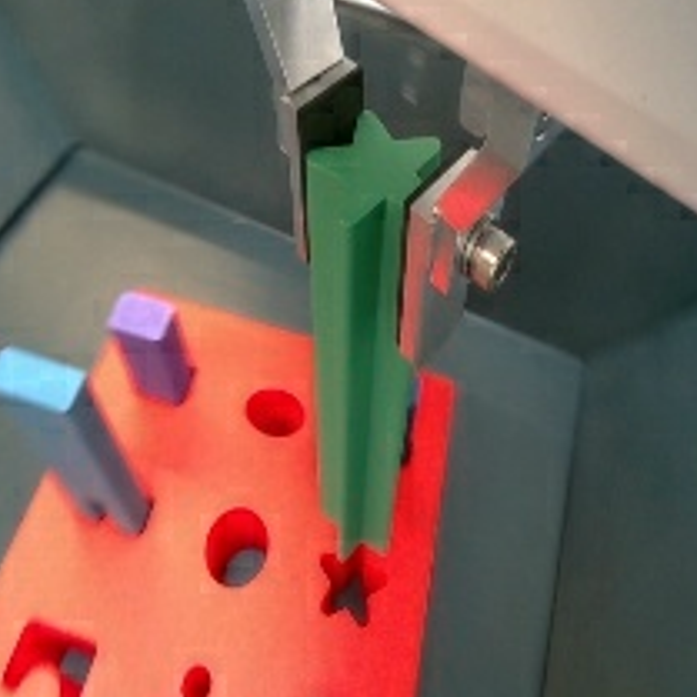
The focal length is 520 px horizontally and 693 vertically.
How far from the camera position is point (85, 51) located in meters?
0.435

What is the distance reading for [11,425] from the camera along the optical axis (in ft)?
1.223

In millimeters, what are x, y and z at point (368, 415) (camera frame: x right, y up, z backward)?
(7, -18, -183)

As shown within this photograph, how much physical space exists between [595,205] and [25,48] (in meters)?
0.478

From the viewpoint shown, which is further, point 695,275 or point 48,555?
point 695,275

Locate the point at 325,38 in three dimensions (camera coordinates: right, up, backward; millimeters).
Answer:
(-6, 57, -131)

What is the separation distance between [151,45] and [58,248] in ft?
0.509

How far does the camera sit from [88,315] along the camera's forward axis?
41.9 cm

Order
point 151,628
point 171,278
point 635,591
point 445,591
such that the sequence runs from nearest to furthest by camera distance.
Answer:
1. point 151,628
2. point 635,591
3. point 445,591
4. point 171,278

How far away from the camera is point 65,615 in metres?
0.268

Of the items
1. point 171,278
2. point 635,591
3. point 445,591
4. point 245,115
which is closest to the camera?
point 635,591

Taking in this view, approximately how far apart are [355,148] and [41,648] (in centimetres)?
27.1

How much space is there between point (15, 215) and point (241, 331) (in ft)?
0.864

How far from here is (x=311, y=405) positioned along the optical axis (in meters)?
0.331

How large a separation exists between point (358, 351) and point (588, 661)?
231 millimetres

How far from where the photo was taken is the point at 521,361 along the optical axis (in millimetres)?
415

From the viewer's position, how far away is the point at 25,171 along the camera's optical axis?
0.473 meters

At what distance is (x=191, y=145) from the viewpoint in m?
0.446

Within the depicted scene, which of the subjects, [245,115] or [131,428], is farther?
[245,115]

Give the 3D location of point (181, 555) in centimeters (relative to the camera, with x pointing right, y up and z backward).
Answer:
(-9.3, -8.6, -28.5)

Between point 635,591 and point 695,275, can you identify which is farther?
point 695,275

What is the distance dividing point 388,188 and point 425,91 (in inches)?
9.54

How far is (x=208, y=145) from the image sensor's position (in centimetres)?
44.0
